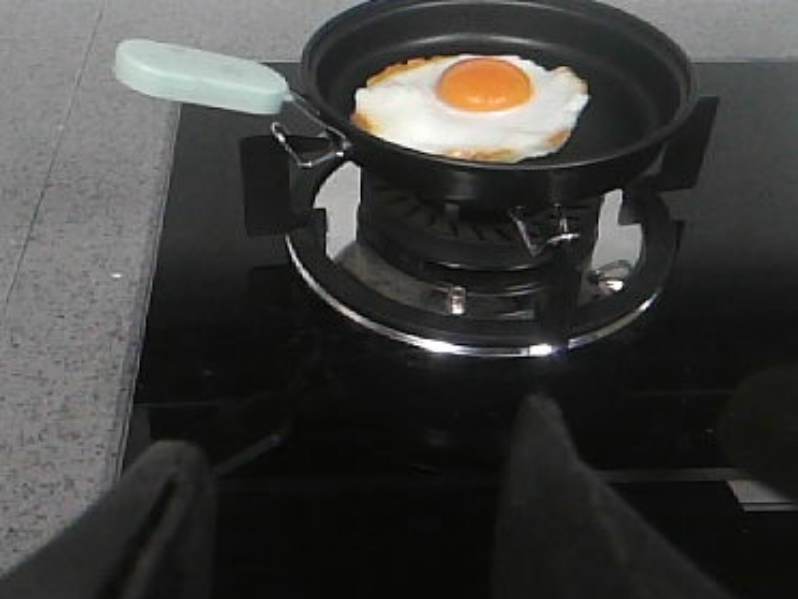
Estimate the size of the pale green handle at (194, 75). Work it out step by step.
Physical span ≈ 6.3 cm
Endpoints: (114, 62), (288, 92)
Apparent span = √((288 − 114)² + (92 − 62)²) = 177 px
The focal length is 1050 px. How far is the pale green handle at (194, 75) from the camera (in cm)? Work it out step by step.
Distance = focal length × physical span ÷ apparent span = 1050 × 6.3 ÷ 177 = 37.4 cm
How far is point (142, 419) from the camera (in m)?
0.398
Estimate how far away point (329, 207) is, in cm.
48.5
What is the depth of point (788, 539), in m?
0.361
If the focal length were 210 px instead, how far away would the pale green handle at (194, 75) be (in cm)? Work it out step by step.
Distance = focal length × physical span ÷ apparent span = 210 × 6.3 ÷ 177 = 7.5 cm
